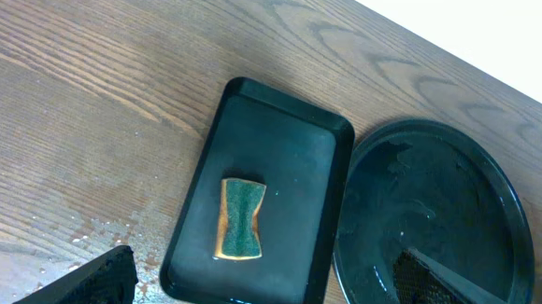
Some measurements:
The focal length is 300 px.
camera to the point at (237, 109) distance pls Depth: 41.7 centimeters.
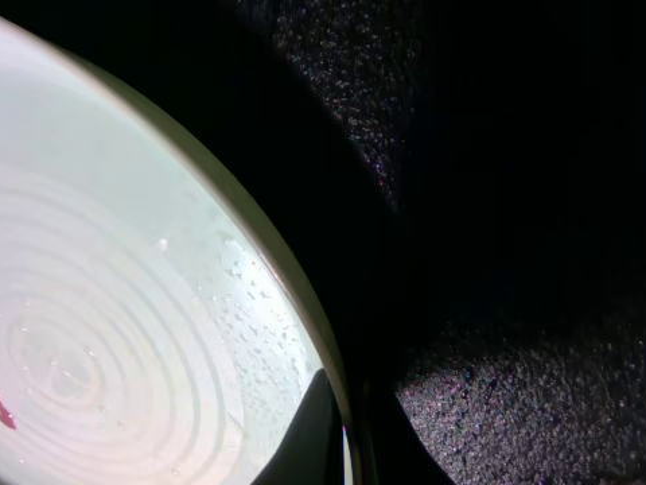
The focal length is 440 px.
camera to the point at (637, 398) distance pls Depth: 8.1 centimeters.
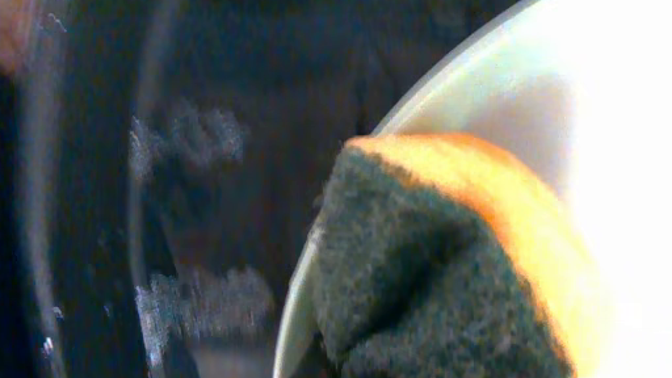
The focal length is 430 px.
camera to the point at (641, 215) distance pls Depth: 8.9 centimeters.
